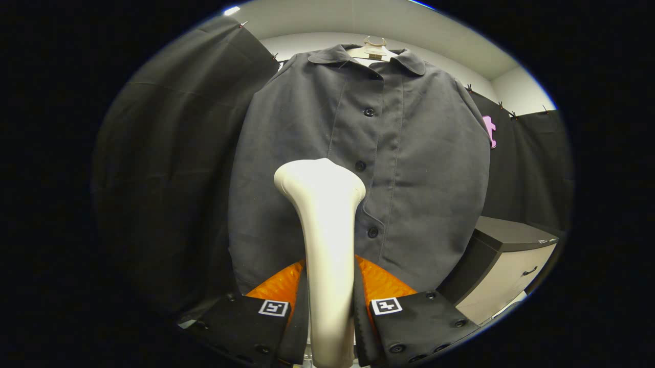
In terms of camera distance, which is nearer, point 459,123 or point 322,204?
point 322,204

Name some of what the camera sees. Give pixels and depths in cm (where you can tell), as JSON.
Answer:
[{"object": "hanger", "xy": [375, 49]}, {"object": "low cabinet", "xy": [511, 255]}, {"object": "white garment steamer", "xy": [327, 230], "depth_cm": 12.2}, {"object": "dark grey buttoned shirt", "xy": [409, 168], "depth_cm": 22.8}]

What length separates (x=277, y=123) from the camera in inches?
9.35

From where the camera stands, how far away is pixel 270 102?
237 mm

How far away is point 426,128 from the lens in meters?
0.22

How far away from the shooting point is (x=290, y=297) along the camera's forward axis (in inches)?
3.10

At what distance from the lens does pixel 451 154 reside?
0.706ft

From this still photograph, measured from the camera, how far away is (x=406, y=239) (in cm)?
22.4

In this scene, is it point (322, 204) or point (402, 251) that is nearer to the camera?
point (322, 204)

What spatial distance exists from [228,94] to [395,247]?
989 mm

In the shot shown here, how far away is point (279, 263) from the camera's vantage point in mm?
225

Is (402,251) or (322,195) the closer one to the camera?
(322,195)

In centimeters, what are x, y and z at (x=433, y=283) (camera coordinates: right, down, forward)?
(17.1, 18.2, 20.3)

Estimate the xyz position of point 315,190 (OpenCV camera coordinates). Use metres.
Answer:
(-0.014, 0.000, 0.139)

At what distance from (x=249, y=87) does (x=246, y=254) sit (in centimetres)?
105.9

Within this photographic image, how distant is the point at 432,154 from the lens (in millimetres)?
222

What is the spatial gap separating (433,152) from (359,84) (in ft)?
0.60

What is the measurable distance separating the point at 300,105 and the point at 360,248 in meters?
0.28
